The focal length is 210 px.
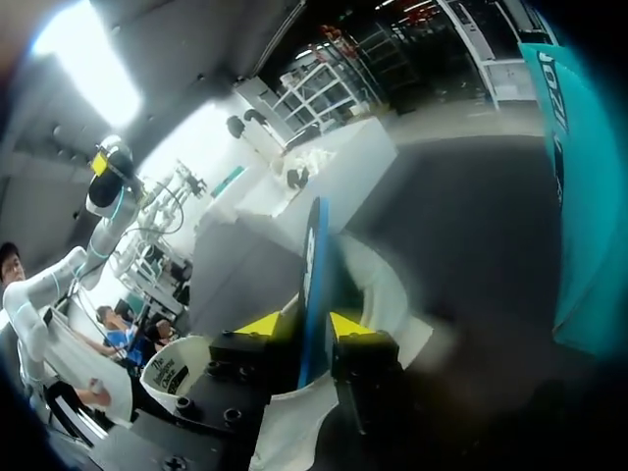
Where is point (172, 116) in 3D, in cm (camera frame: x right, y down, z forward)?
(-295.5, -263.0, 324.1)

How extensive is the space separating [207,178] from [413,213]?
444.1cm

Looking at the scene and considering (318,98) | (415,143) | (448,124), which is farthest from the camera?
(318,98)

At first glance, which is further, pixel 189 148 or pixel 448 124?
pixel 189 148

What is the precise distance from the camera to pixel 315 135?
1419 mm

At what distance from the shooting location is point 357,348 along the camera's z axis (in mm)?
72

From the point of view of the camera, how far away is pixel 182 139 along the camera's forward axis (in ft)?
11.48

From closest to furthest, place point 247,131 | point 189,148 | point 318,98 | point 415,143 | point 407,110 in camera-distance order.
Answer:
point 415,143 < point 407,110 < point 318,98 < point 189,148 < point 247,131

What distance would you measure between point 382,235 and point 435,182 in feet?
0.39

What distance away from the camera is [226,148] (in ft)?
12.98

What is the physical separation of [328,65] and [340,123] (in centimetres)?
121.6

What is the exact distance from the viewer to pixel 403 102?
3019mm

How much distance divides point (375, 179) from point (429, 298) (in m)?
0.25

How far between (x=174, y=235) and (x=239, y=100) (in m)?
3.33

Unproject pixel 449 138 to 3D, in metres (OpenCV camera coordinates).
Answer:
(0.276, -0.189, 0.298)

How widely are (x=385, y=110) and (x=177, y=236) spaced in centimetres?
440.7

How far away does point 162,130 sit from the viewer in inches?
127.27

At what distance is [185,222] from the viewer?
362.1 centimetres

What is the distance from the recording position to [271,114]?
422.7 centimetres

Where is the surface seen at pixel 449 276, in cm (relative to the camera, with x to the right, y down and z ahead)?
(13.9, 3.8, 16.5)

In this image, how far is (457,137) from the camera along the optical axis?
283 mm

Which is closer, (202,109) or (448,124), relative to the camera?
(448,124)
